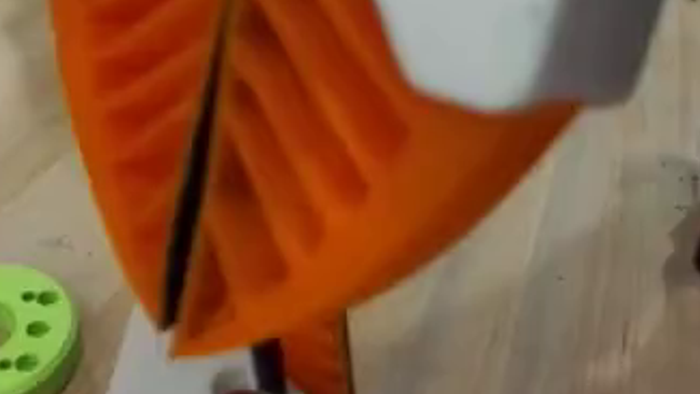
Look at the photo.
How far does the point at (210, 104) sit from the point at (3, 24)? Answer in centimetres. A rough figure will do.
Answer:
56
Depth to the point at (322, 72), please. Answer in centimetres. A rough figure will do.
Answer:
10
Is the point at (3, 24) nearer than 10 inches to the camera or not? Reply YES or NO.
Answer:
NO
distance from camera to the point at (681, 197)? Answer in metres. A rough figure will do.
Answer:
0.51
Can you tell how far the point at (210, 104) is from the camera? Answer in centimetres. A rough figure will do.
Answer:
12
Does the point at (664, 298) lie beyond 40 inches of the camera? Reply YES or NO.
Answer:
NO
